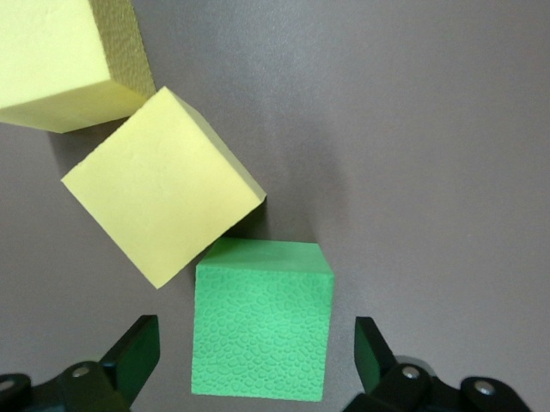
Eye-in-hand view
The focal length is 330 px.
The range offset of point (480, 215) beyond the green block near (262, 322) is 6 centimeters.
